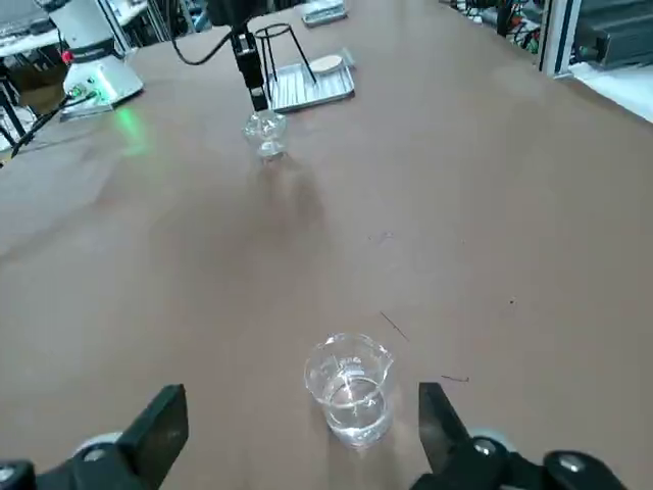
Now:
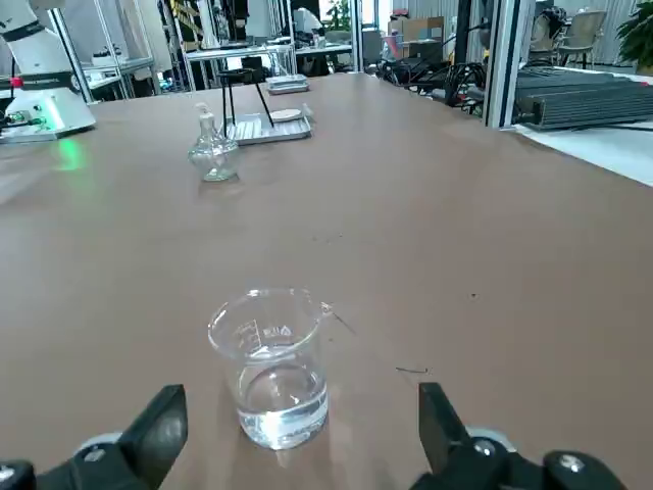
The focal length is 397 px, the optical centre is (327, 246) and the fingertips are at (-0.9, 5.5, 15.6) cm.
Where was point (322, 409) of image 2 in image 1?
[387, 414]
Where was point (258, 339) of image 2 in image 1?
[337, 367]
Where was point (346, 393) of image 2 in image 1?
[405, 398]
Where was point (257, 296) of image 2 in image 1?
[334, 342]
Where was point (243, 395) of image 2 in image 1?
[328, 403]
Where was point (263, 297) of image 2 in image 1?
[339, 341]
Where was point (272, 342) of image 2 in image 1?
[347, 367]
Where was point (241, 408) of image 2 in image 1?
[328, 413]
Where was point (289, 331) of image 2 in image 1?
[359, 360]
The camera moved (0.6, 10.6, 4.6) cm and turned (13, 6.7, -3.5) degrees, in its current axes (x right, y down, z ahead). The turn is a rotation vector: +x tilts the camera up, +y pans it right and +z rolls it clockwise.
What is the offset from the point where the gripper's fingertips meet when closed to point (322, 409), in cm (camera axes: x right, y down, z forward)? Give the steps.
Same point in image 1: (387, 414)
Lens distortion: small
Corrected for the turn = (387, 414) rotated by (-13, -6.7, 3.5) degrees = (330, 534)
Shift in y = 534 - 409 = 125 px
Pixels from centre = 534 - 246 = 288 px
Depth = (focal length * move down - pixels from centre * move ahead) / shift = (397 * 10.6 - 288 * 4.6) / 125 = (4208.2 - 1324.8) / 125 = 2883.4 / 125 = 23.1 cm
Right of the camera = (x - centre x) * depth / focal length = (322 - 327) * 23.1 / 397 = -0.3 cm
Down from the camera = (y - centre y) * depth / focal length = (409 - 246) * 23.1 / 397 = 9.5 cm
From the fingertips = (right, down, depth) - fingertips = (-0.3, 9.5, 23.1) - (-0.9, 5.5, 15.6) = (0.6, 4.0, 7.5) cm
Between the fingers? no
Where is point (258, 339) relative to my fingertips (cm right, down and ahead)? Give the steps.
Same point in image 1: (337, 367)
Lens distortion: small
Corrected for the turn = (337, 367) rotated by (-13, -6.7, 3.5) degrees = (278, 475)
Shift in y = 475 - 339 = 136 px
Pixels from centre = 475 - 246 = 229 px
Depth = (focal length * move down - pixels from centre * move ahead) / shift = (397 * 10.6 - 229 * 4.6) / 136 = (4208.2 - 1053.4) / 136 = 3154.8 / 136 = 23.2 cm
Right of the camera = (x - centre x) * depth / focal length = (258 - 327) * 23.2 / 397 = -4.0 cm
Down from the camera = (y - centre y) * depth / focal length = (339 - 246) * 23.2 / 397 = 5.4 cm
From the fingertips = (right, down, depth) - fingertips = (-4.0, 5.4, 23.2) - (-0.9, 5.5, 15.6) = (-3.1, -0.1, 7.6) cm
Between the fingers? no
